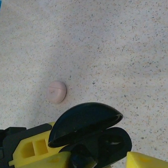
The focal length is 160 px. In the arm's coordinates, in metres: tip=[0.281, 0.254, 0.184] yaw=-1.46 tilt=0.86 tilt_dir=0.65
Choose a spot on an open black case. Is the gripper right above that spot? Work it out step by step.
Open black case: pixel (96, 142)
Where the gripper would land: (98, 159)
Error right in the picture ≈ -0.004 m
Error up in the picture ≈ 0.009 m
Picture right, in the arm's axes = (cos(yaw), sin(yaw)) = (cos(-1.46), sin(-1.46)) = (0.111, -0.994)
Picture up, in the arm's axes = (-sin(yaw), cos(yaw)) = (0.994, 0.111)
Move = error right * picture right + error up * picture up = -0.004 * (0.111, -0.994) + 0.009 * (0.994, 0.111) = (0.009, 0.005) m
New position = tip + move = (0.281, 0.254) + (0.009, 0.005) = (0.290, 0.259) m
Length of the move = sqrt(0.009^2 + 0.005^2) = 0.010 m
Lined up (within 0.02 m)? 0.010 < 0.02, so yes
